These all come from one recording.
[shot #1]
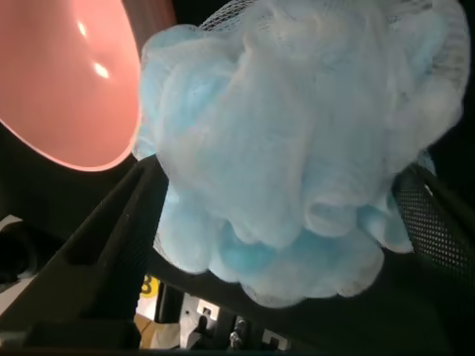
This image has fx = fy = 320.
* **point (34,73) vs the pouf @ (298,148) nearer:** pouf @ (298,148)
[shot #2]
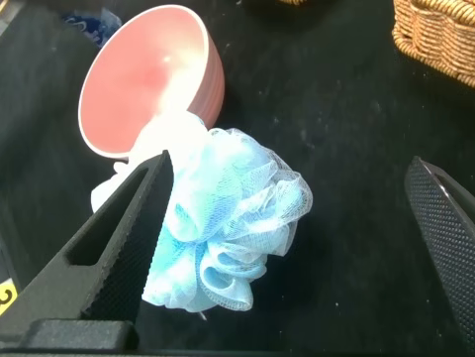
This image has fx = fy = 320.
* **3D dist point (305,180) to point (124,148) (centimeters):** 17.5
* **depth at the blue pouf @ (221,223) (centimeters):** 20.0
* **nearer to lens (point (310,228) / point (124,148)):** point (310,228)
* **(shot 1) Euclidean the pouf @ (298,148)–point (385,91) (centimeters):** 3.5
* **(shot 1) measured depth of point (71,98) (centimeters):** 23.2
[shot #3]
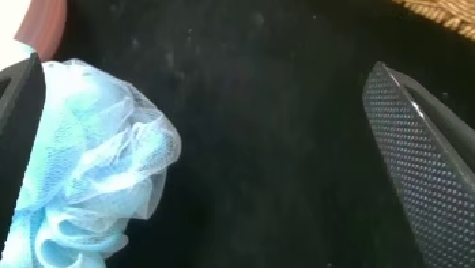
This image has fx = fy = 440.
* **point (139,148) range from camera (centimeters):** 22.0
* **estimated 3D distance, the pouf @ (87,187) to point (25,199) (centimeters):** 3.0
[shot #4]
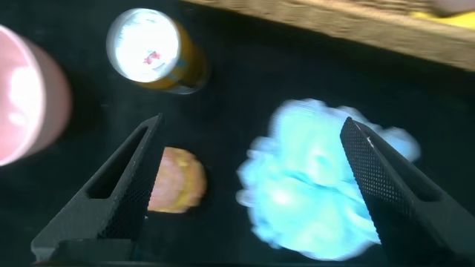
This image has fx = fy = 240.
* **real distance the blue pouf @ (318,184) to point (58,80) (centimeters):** 28.9
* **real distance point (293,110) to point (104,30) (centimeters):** 25.3
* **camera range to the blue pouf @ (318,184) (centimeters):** 17.7
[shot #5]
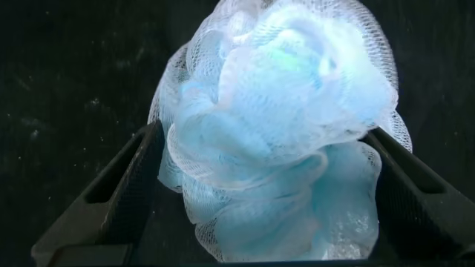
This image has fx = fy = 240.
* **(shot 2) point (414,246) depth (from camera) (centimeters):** 20.7
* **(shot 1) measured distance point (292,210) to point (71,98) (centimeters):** 19.2
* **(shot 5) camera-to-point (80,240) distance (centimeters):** 6.3
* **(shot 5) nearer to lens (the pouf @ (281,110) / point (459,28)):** pouf @ (281,110)
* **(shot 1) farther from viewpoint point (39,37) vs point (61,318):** point (39,37)
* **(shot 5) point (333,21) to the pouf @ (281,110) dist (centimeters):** 4.5
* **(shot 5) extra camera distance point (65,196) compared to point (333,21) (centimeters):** 4.6
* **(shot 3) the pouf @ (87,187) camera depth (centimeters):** 20.8
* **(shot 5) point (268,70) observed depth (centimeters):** 9.3
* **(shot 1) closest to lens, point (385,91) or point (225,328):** point (385,91)
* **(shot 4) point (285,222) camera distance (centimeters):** 19.3
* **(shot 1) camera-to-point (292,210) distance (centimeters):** 11.6
